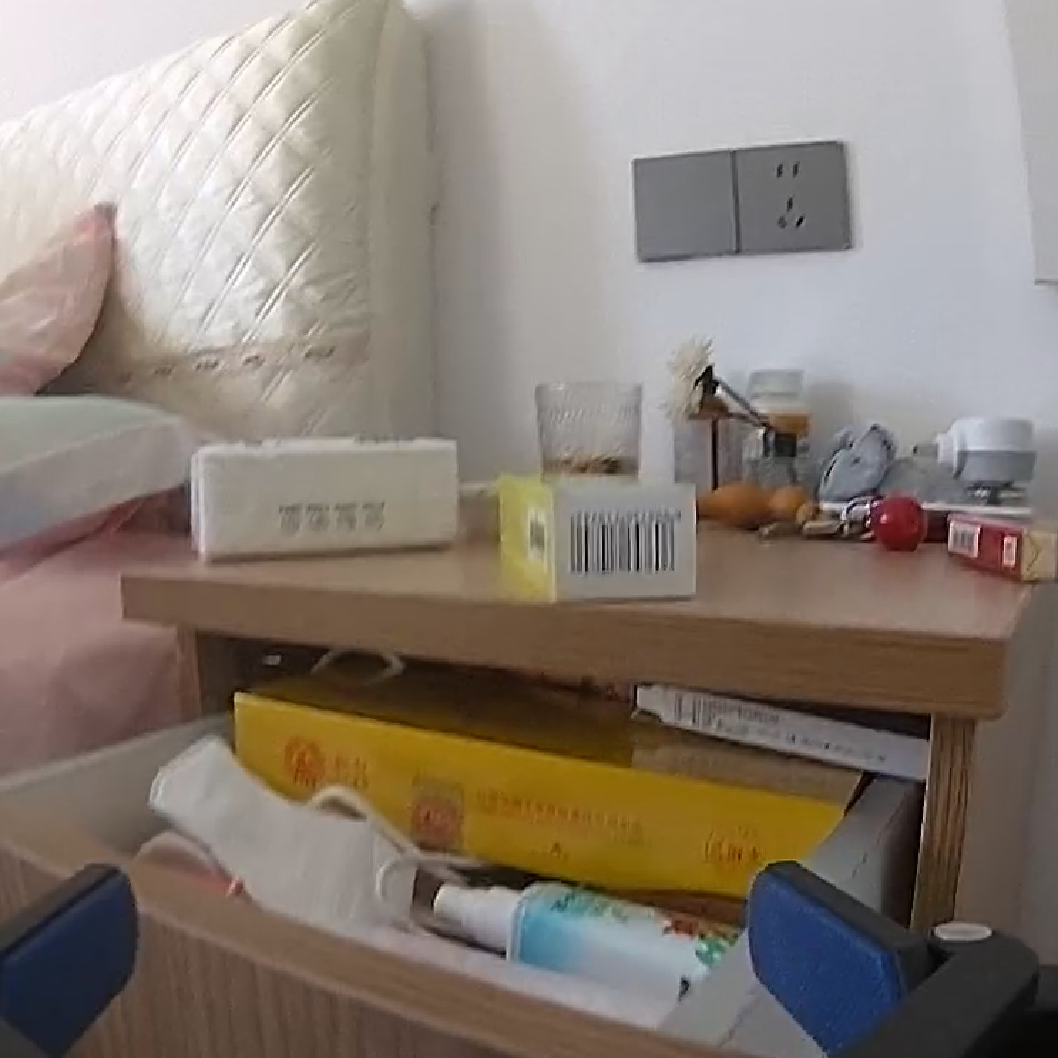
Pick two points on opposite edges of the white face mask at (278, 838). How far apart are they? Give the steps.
Physical span ~ 11.6 cm
Edges: (153, 786), (411, 893)
Span in pixels = sqrt((411 - 153)**2 + (893 - 786)**2) = 279 px
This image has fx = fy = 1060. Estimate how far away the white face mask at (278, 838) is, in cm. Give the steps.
Depth = focal length * physical span / span in pixels = 1060 * 11.6 / 279 = 44.1 cm
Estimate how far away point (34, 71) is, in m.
1.182
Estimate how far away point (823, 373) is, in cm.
74.5
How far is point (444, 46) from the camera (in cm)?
87.0
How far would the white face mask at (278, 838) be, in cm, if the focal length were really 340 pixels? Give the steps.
Depth = focal length * physical span / span in pixels = 340 * 11.6 / 279 = 14.1 cm
